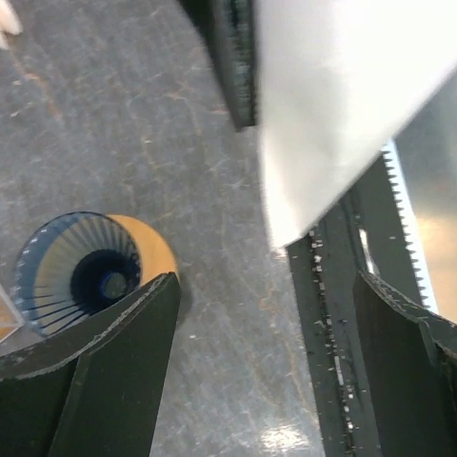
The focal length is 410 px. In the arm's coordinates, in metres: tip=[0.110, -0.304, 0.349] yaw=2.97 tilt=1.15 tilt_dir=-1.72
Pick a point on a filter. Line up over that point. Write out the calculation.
Filter: at (80, 259)
Going straight down, the gripper lands at: (282, 323)
Error right in the image ≈ -0.170 m
Error up in the image ≈ 0.048 m
Image right, in the arm's axes = (cos(yaw), sin(yaw)) = (cos(2.97), sin(2.97)) = (-0.985, 0.171)
Image up, in the arm's axes = (-sin(yaw), cos(yaw)) = (-0.171, -0.985)
Move = error right * image right + error up * image up = -0.170 * (-0.985, 0.171) + 0.048 * (-0.171, -0.985) = (0.159, -0.076) m
Target = tip + move = (0.110, -0.304) + (0.159, -0.076) = (0.269, -0.380) m
Distance to move = sqrt(0.159^2 + (-0.076)^2) = 0.176 m
Already lined up (within 0.02 m)? 0.176 >= 0.02, so no
